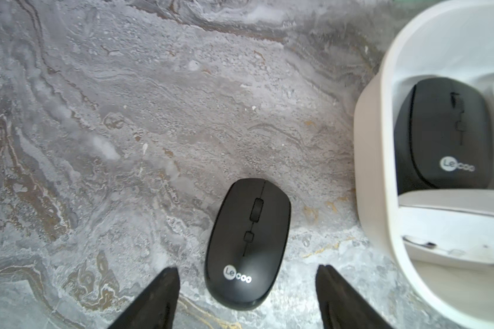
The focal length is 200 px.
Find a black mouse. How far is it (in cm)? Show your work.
Pixel: (251, 227)
Edge pixels: (211, 234), (283, 252)
Apparent size = √((283 - 211)² + (252 - 234)²) = 74 px
Actual size ≈ 5.5 cm
Distance from the camera = focal length · actual size / apparent size = 200 · 5.5 / 74 = 14.9 cm
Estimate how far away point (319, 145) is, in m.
0.173
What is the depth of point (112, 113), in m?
0.191
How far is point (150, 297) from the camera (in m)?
0.071
